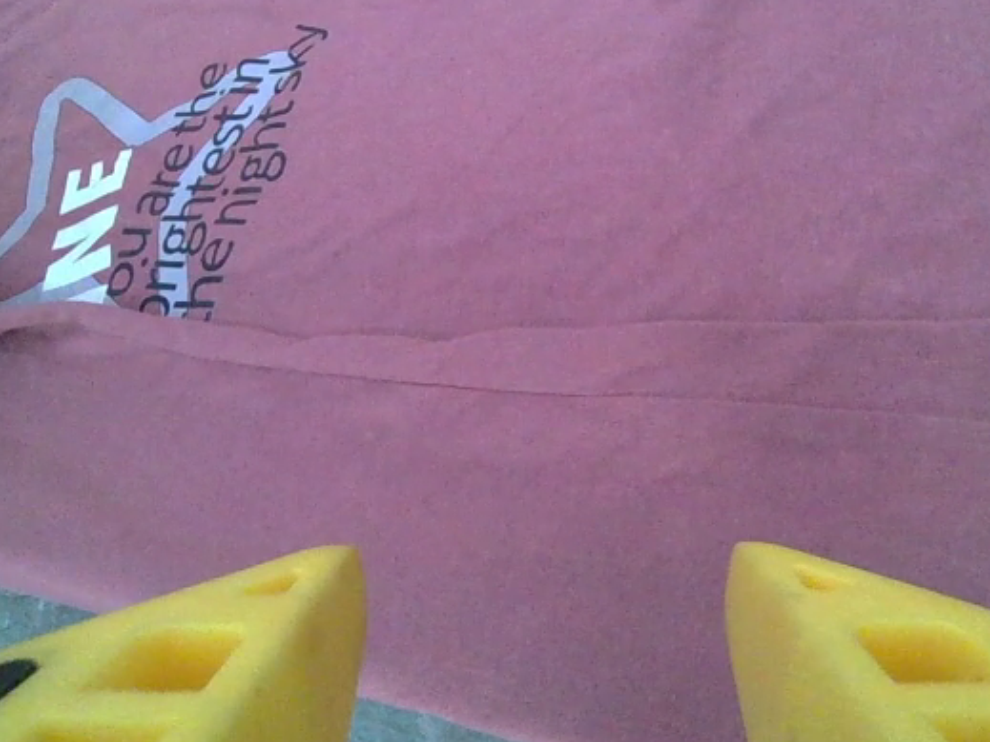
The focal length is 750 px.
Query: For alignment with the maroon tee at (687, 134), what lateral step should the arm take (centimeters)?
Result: Right 4 cm.
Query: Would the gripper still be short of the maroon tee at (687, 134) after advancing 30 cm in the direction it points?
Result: No.
